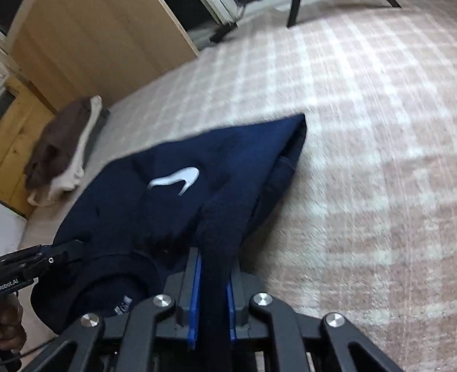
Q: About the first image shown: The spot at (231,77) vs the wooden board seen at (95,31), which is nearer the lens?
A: The spot at (231,77).
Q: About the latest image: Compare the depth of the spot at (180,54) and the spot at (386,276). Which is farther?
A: The spot at (180,54).
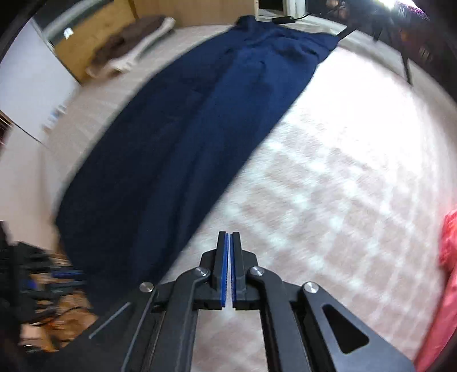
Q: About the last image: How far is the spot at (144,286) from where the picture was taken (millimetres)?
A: 70 millimeters.
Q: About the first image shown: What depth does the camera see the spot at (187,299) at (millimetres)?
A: 79 millimeters.
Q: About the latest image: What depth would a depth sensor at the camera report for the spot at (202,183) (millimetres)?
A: 199 millimeters.
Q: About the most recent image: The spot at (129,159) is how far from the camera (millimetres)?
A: 217 millimeters.
